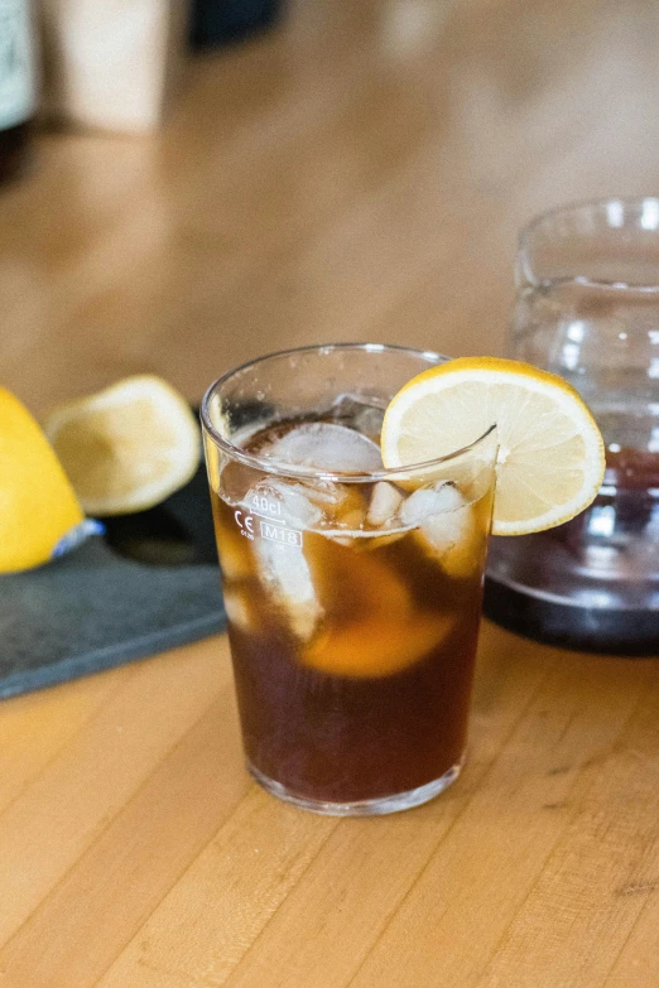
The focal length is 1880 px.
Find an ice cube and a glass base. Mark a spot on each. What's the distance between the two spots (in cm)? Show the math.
Ice cube: pixel (285, 553), depth ~ 55.5 cm
Glass base: pixel (361, 804), depth ~ 58.2 cm
Gap in the image plane ~ 8.2 cm
Depth gap = 58.2 - 55.5 = 2.7 cm
Straight-line distance = sqrt(gap in the image plane**2 + depth gap**2) = sqrt(8.2**2 + 2.7**2) = 8.6 cm
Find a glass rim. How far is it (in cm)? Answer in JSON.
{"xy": [316, 472], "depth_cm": 52.9}
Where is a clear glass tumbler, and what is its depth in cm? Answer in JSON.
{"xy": [346, 579], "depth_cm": 55.0}
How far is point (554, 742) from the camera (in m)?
0.61
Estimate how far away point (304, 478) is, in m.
0.53
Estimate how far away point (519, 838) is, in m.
0.57
